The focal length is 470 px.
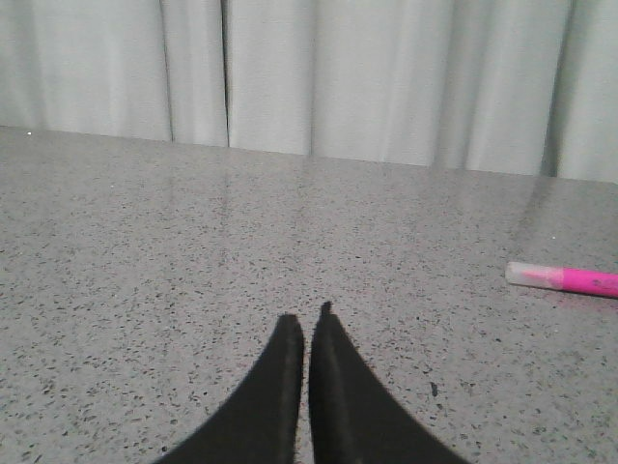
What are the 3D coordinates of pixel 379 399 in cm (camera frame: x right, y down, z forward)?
(1.1, 3.0, 7.8)

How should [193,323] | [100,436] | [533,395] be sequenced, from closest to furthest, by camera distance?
[100,436]
[533,395]
[193,323]

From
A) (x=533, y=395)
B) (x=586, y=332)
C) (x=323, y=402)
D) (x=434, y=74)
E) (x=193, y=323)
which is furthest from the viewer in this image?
(x=434, y=74)

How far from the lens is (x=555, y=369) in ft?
0.835

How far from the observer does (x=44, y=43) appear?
0.587 metres

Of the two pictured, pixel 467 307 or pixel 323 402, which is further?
pixel 467 307

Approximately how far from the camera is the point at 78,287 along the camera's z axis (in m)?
0.294

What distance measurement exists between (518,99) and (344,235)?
1.060 feet

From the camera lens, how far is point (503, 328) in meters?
0.287

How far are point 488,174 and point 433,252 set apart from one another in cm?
25.5

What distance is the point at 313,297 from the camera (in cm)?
30.2

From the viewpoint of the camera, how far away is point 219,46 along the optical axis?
56.8cm

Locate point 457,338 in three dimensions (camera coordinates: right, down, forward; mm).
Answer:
(84, 72, 273)

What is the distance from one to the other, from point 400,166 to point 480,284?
0.914ft

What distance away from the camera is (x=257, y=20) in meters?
0.548

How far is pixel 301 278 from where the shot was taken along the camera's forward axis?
12.66 inches

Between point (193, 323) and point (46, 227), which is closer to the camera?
point (193, 323)

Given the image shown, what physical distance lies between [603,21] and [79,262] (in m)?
0.588

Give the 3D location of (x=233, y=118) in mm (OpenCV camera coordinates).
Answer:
(-96, -118, 596)

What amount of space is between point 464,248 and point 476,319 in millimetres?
104

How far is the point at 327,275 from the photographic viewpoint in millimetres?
328

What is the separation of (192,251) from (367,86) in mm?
343
